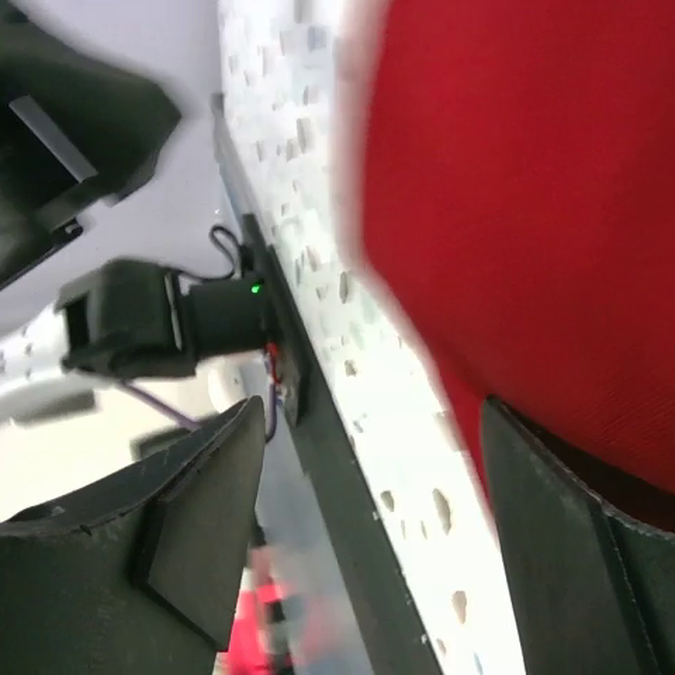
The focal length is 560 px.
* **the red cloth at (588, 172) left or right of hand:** right
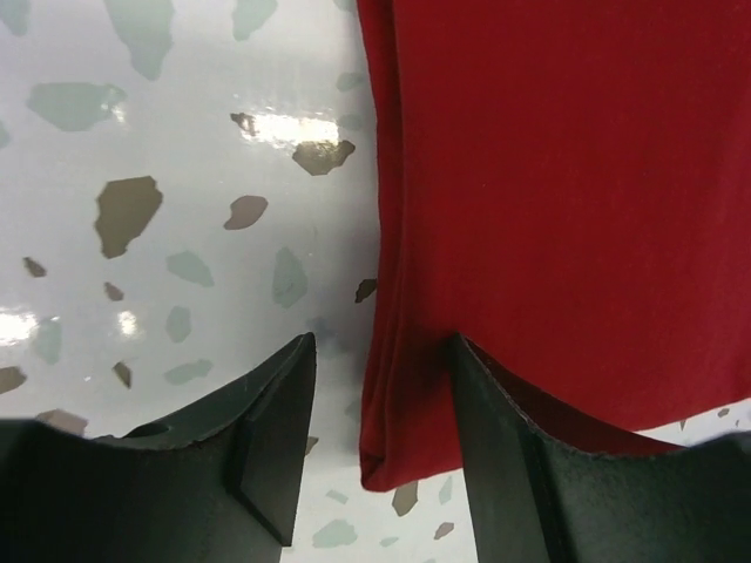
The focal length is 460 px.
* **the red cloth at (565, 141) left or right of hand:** right
